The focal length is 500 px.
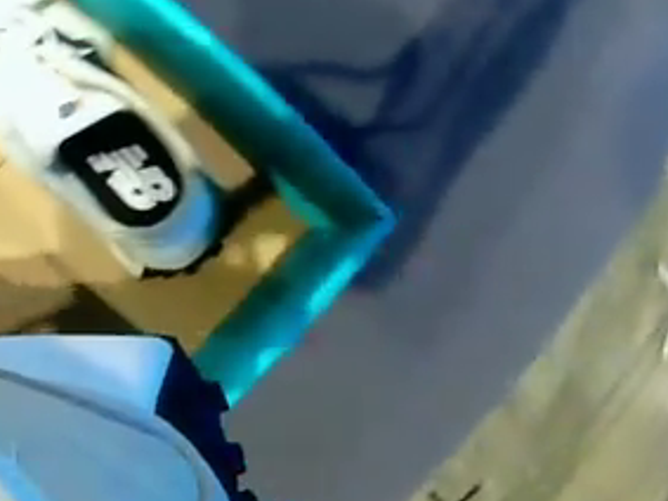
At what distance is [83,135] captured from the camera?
0.754 feet

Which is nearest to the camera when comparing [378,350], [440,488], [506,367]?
[378,350]

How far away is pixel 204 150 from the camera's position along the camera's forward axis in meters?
0.35

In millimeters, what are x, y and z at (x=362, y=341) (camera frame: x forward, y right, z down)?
(396, 23, 72)

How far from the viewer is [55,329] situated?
0.33 metres

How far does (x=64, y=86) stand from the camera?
9.20 inches

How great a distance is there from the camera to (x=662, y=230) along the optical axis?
4.940 feet

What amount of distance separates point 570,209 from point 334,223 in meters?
0.27

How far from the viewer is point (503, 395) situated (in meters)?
0.44

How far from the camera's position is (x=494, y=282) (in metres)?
0.43

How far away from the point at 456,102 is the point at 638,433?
172.8 centimetres

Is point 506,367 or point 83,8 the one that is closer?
point 83,8

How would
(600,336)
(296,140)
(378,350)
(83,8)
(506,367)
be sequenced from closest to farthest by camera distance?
(296,140)
(83,8)
(378,350)
(506,367)
(600,336)

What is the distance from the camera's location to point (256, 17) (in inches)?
14.31

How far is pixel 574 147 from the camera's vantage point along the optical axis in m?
0.45

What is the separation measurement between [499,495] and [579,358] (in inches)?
19.38

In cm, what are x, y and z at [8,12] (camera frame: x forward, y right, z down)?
(24.2, -19.4, -16.1)

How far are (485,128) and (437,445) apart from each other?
28.1cm

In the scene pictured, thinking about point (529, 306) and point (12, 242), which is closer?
point (12, 242)

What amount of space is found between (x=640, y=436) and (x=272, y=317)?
1.87 metres

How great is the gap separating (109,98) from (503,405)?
1.37 metres

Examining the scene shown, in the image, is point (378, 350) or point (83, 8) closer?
point (83, 8)

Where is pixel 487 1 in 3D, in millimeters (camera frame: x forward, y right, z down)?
(416, 152, -236)
